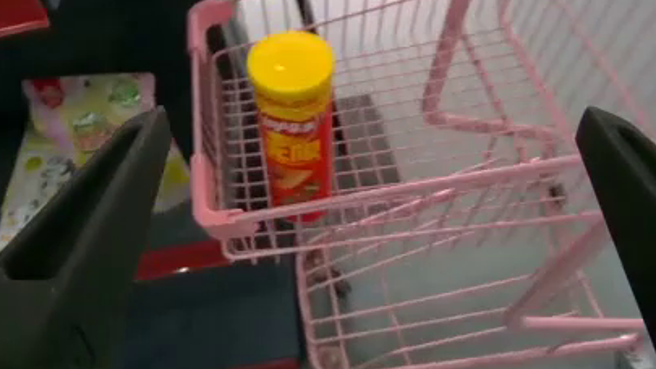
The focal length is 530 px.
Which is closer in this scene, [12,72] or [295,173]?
[295,173]

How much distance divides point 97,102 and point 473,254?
0.827 metres

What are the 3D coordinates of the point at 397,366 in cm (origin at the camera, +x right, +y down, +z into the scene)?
(13.0, 34.1, 103.5)

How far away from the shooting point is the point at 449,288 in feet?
3.714

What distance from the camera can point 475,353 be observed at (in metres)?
1.056

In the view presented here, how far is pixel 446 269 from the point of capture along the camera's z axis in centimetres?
115.1

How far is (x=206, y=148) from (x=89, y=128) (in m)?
0.203

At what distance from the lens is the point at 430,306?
3.657 feet

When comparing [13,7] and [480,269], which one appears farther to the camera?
[480,269]

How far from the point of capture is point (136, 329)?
1069 mm

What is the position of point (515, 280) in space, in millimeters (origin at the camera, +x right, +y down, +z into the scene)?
(378, 194, 1098)

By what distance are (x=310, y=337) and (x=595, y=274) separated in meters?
0.601

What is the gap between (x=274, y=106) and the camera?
421mm

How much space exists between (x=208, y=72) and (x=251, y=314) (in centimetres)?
58.3

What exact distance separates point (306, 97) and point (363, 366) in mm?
746

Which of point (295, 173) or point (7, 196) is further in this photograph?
point (7, 196)

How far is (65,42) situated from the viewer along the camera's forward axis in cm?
77.7

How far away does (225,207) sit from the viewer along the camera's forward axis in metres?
0.534

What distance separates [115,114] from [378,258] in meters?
0.700

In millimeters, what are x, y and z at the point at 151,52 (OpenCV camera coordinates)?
(-267, -199, 798)

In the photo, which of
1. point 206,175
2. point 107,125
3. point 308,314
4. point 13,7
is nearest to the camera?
point 13,7

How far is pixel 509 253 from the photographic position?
1148 millimetres

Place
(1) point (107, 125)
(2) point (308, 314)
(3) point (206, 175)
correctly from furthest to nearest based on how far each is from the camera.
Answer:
(2) point (308, 314) → (1) point (107, 125) → (3) point (206, 175)
